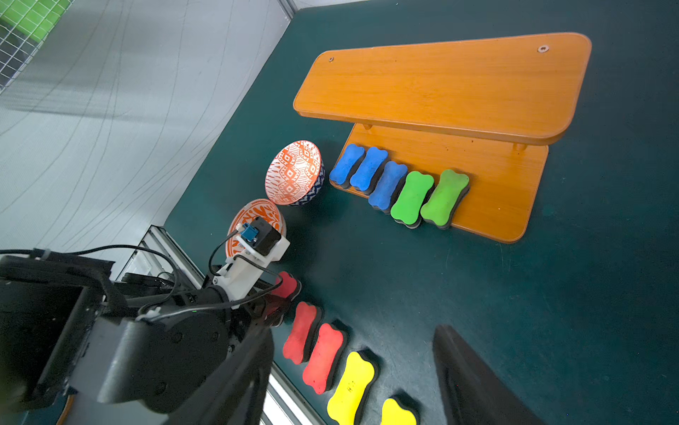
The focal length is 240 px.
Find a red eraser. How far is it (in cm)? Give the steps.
Position in the image: (319, 372)
Endpoints: (311, 354), (337, 364)
Size in the image = √((337 - 311)² + (364 - 354)²) = 28 px
Actual size ≈ 3.7 cm
Distance = focal length × actual size / size in the image = 240 × 3.7 / 28 = 31.7 cm
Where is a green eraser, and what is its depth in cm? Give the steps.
Position in the image: (437, 211)
Endpoints: (432, 222), (459, 173)
Size in the image = √((459 - 432)² + (222 - 173)²) = 56 px
Actual size ≈ 7.4 cm
Distance = focal length × actual size / size in the image = 240 × 7.4 / 56 = 31.7 cm
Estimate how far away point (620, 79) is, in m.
0.30
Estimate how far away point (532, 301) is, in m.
0.26
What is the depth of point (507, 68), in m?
0.21
